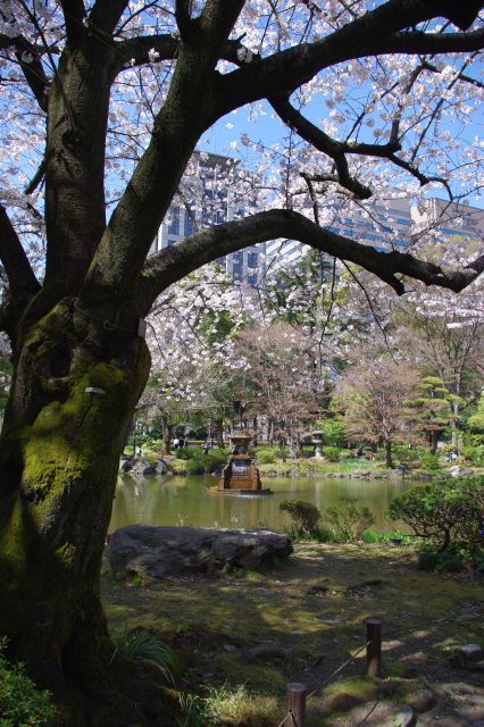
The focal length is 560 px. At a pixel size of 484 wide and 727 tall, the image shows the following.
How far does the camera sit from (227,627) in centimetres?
438

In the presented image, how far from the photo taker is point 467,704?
3.14 meters

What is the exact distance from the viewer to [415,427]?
27.6 m

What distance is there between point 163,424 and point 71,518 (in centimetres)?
2724

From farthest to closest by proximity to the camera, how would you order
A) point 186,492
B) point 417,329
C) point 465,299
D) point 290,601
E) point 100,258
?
point 417,329, point 186,492, point 465,299, point 290,601, point 100,258

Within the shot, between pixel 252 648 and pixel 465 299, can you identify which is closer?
pixel 252 648

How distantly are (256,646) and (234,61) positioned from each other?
170 inches

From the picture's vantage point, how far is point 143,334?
287 cm

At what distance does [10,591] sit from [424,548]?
18.6 ft

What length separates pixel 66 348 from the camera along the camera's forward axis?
2.75m

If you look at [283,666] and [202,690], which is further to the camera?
[283,666]

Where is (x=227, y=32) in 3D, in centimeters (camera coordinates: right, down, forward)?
(-7, -169, 289)

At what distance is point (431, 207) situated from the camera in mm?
8000

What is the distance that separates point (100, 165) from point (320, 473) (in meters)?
22.3

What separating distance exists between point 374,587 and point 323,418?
25732 mm

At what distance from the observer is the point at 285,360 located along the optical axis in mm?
26500

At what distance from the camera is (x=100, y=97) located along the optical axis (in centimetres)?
327

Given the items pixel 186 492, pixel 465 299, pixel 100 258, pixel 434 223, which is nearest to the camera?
pixel 100 258

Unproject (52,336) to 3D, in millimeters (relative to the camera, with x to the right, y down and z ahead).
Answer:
(-909, -128, 2713)

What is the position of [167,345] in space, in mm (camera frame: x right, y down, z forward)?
(-2156, -510, 16359)

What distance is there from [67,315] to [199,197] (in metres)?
6.34

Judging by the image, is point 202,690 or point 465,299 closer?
point 202,690

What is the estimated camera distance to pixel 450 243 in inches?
444
